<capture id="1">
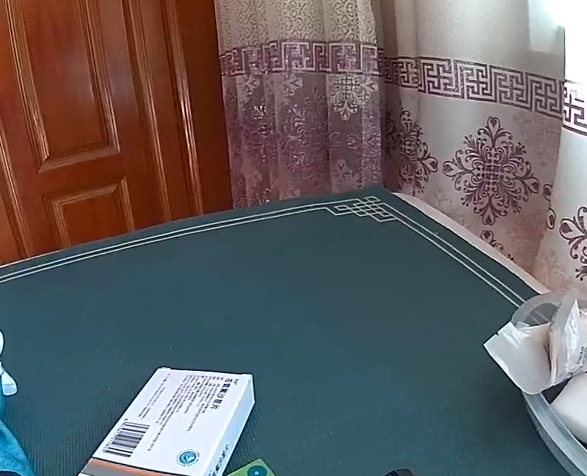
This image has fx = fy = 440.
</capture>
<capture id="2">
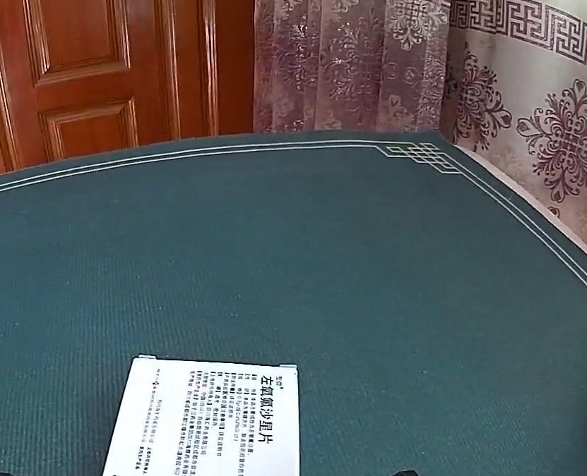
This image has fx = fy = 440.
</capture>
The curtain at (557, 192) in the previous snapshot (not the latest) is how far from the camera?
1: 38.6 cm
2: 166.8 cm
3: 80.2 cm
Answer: 1
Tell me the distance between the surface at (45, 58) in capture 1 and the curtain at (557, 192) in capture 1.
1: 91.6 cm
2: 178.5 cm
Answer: 1
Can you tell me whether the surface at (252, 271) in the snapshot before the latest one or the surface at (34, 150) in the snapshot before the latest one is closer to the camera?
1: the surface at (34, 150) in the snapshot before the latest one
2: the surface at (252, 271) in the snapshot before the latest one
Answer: 2
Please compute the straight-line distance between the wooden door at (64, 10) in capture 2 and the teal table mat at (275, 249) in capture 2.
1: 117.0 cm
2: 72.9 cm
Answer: 2
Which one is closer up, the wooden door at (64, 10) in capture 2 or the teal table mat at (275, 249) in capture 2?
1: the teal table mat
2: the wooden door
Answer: 1
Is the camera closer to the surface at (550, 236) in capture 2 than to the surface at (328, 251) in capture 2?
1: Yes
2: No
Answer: 2
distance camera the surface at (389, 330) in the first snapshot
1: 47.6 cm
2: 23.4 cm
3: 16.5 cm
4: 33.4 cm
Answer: 4
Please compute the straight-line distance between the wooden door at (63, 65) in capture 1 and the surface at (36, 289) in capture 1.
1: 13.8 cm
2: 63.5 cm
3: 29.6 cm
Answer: 2
